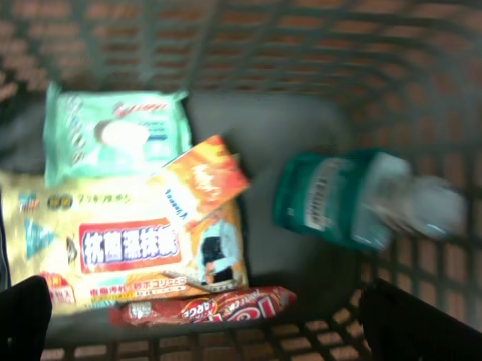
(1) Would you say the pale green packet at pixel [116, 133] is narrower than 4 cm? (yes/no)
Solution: No.
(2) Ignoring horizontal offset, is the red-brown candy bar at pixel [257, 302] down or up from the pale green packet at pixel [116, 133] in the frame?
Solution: down
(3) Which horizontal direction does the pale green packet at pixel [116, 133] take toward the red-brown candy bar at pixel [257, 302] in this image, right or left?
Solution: right
